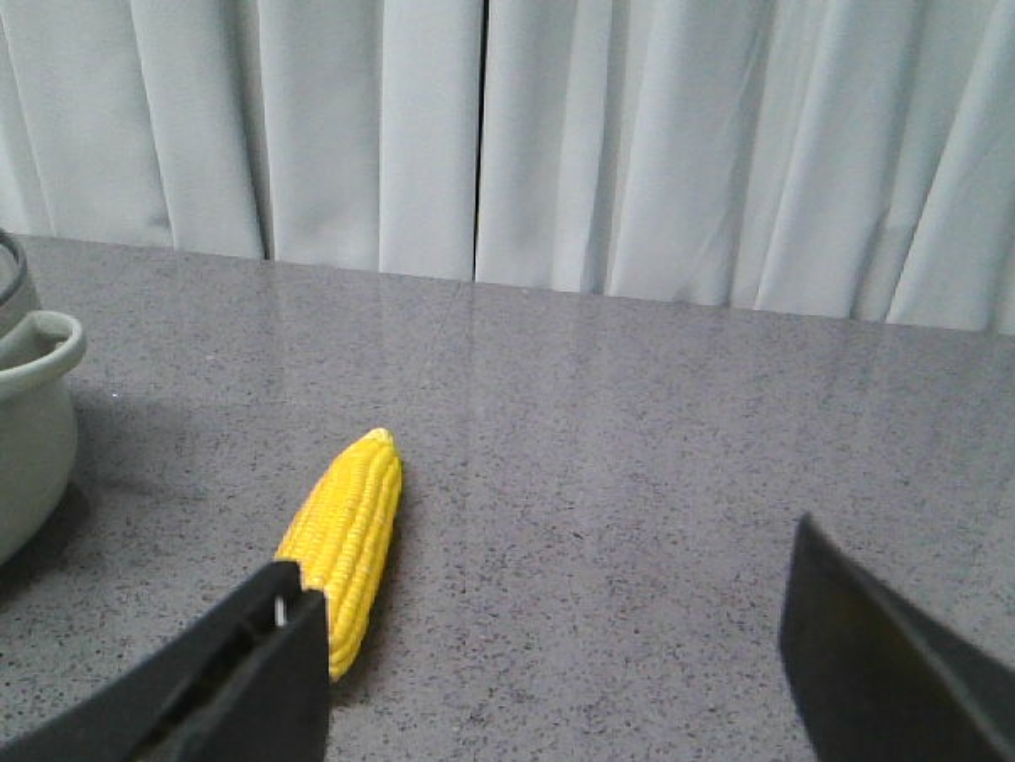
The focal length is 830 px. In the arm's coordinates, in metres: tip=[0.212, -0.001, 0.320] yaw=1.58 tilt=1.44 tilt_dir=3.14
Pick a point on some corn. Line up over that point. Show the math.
Corn: pixel (339, 535)
Going straight down, the gripper lands: below the picture
Error right in the picture: about -0.086 m
Error up in the picture: about 0.217 m
Picture right, in the arm's axes = (cos(yaw), sin(yaw)) = (cos(1.58), sin(1.58)) = (-0.009, 1.000)
Picture up, in the arm's axes = (-sin(yaw), cos(yaw)) = (-1.000, -0.009)
Move = error right * picture right + error up * picture up = -0.086 * (-0.009, 1.000) + 0.217 * (-1.000, -0.009) = (-0.216, -0.088) m
Target = tip + move = (0.212, -0.001) + (-0.216, -0.088) = (-0.004, -0.089) m
Length of the move = sqrt((-0.216)^2 + (-0.088)^2) = 0.233 m
Already lined up (within 0.02 m)? 0.233 >= 0.02, so no
